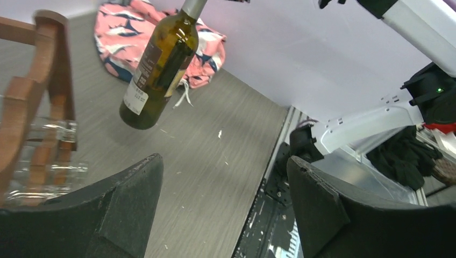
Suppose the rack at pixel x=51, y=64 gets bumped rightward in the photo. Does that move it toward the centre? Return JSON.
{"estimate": "yes"}
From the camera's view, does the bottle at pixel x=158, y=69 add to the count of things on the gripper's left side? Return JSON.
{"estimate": "yes"}
